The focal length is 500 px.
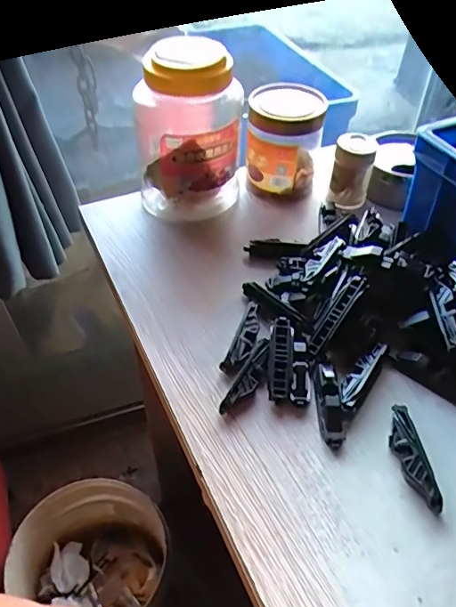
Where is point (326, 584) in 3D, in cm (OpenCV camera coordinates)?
(6.3, 17.9, 31.6)

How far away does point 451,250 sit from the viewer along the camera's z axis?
47.8cm

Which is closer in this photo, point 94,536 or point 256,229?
point 256,229

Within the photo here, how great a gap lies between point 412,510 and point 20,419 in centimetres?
125.8

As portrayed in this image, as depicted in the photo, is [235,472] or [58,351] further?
[58,351]

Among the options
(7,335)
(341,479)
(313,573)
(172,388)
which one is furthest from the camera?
(7,335)

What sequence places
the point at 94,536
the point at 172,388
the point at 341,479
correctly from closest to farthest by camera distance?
the point at 341,479 → the point at 172,388 → the point at 94,536

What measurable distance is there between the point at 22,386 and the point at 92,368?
7.32 inches

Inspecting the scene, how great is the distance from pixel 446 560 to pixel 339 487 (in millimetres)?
80

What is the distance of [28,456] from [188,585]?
1.494 feet

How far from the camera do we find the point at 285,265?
50.6 cm

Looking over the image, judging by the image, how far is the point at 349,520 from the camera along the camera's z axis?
0.34 metres

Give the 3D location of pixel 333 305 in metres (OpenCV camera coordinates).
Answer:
(0.091, 0.002, 0.435)

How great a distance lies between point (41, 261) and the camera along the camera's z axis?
0.65 m

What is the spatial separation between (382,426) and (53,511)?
27.92 inches

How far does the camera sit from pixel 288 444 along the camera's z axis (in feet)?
1.26

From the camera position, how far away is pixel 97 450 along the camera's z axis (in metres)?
1.16

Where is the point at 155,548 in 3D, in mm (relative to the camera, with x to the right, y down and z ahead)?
(-146, 494, 998)

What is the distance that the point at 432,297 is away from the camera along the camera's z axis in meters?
0.43

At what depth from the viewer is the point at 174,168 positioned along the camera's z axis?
54.0 cm

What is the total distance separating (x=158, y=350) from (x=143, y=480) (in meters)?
0.81

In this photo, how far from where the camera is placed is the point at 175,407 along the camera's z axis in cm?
41.1

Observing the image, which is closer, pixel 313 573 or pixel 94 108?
pixel 313 573
